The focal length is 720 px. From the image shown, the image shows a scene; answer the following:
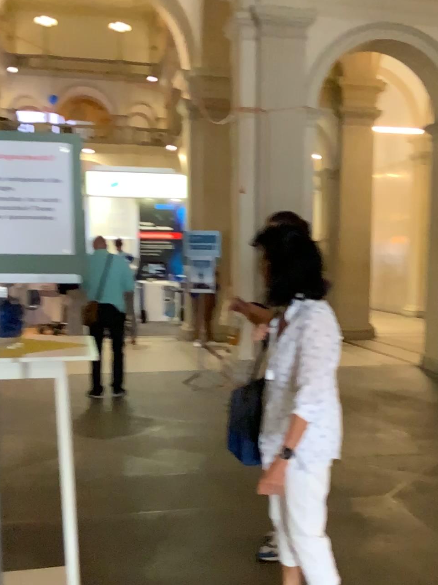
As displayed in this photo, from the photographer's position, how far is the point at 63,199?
6.54 ft

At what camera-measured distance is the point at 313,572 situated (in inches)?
108

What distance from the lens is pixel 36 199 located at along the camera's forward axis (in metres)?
1.99

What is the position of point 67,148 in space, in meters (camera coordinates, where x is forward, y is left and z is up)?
(2.00, 0.41, 0.39)

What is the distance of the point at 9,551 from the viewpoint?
3.55 metres

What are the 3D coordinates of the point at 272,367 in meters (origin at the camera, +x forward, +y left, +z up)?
(2.71, -0.20, -0.28)

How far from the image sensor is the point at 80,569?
134 inches

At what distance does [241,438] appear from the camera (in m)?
2.85

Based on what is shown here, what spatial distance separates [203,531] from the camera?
3.88 meters

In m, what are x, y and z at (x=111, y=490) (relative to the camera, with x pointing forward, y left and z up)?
(4.65, 0.69, -1.28)

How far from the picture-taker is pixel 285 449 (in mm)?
2602

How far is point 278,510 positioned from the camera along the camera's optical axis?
2835mm
